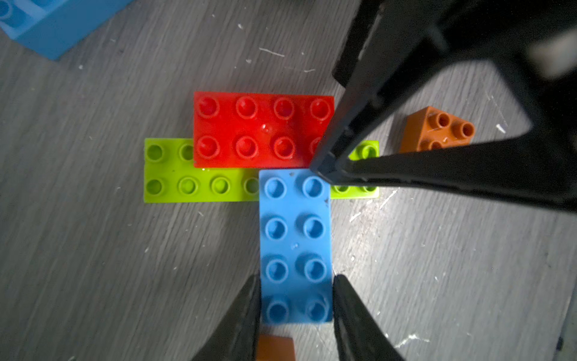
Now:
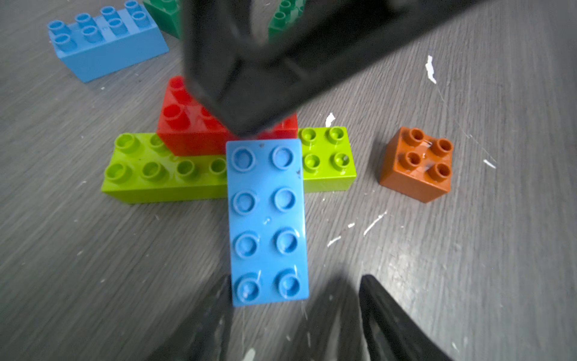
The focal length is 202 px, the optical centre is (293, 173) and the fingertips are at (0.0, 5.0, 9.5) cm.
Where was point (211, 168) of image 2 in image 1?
[245, 188]
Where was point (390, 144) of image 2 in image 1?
[413, 120]
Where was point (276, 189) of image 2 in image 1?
[304, 217]
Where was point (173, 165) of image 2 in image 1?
[208, 181]
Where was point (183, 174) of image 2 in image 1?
[219, 193]
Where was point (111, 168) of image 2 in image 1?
[149, 184]
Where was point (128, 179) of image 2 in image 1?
[166, 193]
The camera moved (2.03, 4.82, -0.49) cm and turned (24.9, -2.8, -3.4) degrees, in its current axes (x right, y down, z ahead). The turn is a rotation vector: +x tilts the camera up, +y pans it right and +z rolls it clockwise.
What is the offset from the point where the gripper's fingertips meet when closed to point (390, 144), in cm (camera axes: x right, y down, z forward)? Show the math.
Match in image 1: (413, 120)
Lens distortion: small
With the camera's turn undone = (413, 120) rotated by (-24.9, 2.8, 3.4) degrees = (426, 217)
Parallax in y = 217 - 144 = 73 px
Pixels from centre = 217 - 173 = 44 px
Depth = (focal length * move down - pixels from centre * move ahead) / parallax = (202 * 4.82 - 44 * (-0.49)) / 73 = (973.64 - (-21.56)) / 73 = 995.2 / 73 = 13.6 cm
Right of the camera ~ 6.5 cm
Down from the camera ~ -1.8 cm
From the fingertips = (right, down, depth) - fingertips = (6.5, -1.8, 13.6) - (0.0, 5.0, 9.5) = (6.5, -6.8, 4.1) cm
Would the fingertips close on that exact spot? no
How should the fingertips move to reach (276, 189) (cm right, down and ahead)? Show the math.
Match in image 1: (304, 217)
Lens distortion: small
With the camera's turn undone = (304, 217) rotated by (-24.9, 2.8, 3.4) degrees = (311, 328)
Parallax in y = 328 - 189 = 139 px
Pixels from centre = 328 - 173 = 155 px
Depth = (focal length * move down - pixels from centre * move ahead) / parallax = (202 * 4.82 - 155 * (-0.49)) / 139 = (973.64 - (-75.95)) / 139 = 1049.59 / 139 = 7.6 cm
Right of the camera = (x - centre x) * depth / focal length = (276 - 293) * 7.6 / 202 = -0.6 cm
Down from the camera = (y - centre y) * depth / focal length = (189 - 173) * 7.6 / 202 = 0.6 cm
From the fingertips = (right, down, depth) - fingertips = (-0.6, 0.6, 7.6) - (0.0, 5.0, 9.5) = (-0.6, -4.4, -1.9) cm
Would the fingertips close on that exact spot? no
